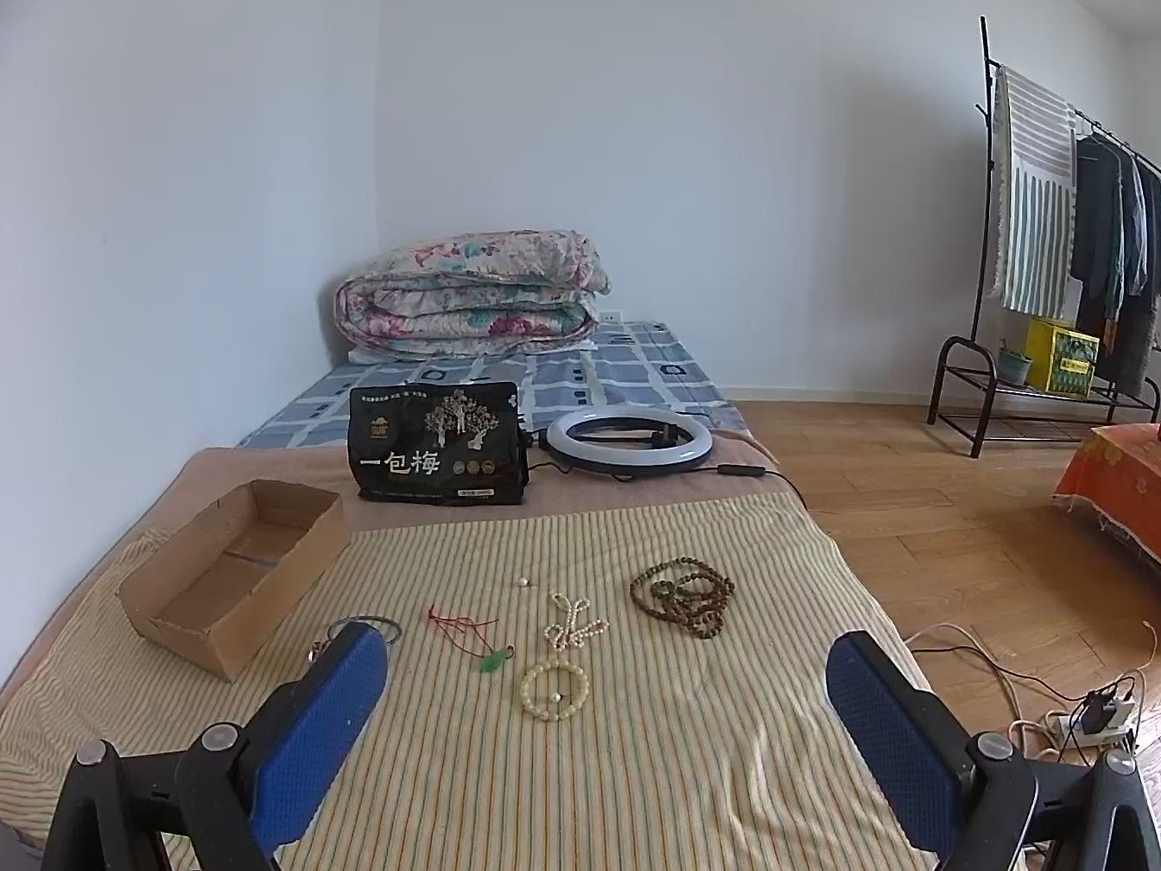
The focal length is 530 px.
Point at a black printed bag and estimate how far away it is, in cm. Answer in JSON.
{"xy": [422, 443], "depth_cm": 66.0}
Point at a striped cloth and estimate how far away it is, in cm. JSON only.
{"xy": [701, 833], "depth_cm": 28.7}
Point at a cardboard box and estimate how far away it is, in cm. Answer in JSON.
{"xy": [225, 580], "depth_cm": 48.9}
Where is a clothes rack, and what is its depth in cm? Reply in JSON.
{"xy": [984, 381], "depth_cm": 158.1}
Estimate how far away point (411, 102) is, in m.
1.430
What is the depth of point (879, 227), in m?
1.710
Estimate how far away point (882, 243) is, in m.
1.740
